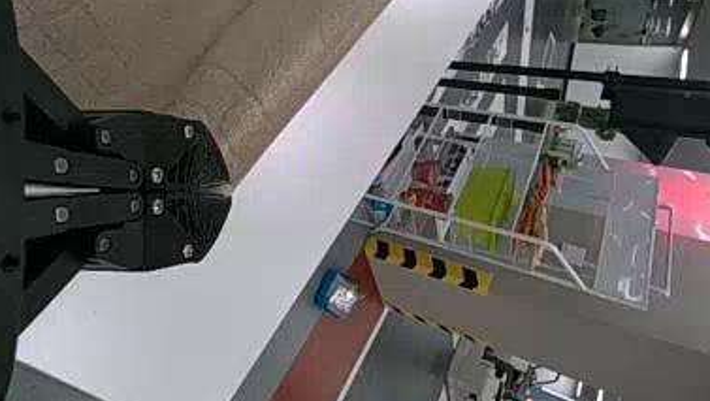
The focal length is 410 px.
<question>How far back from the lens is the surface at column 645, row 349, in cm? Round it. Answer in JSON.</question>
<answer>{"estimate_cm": 198}</answer>
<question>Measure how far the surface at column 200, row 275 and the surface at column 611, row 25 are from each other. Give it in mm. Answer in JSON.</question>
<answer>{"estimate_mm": 13341}</answer>
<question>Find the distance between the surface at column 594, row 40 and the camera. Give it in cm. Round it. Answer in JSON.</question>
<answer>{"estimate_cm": 1104}</answer>
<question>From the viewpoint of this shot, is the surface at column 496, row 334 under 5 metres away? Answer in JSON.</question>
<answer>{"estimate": true}</answer>
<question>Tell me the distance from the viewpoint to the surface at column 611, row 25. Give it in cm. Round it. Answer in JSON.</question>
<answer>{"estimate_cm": 1065}</answer>
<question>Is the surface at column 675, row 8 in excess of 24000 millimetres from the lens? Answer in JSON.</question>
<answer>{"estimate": false}</answer>
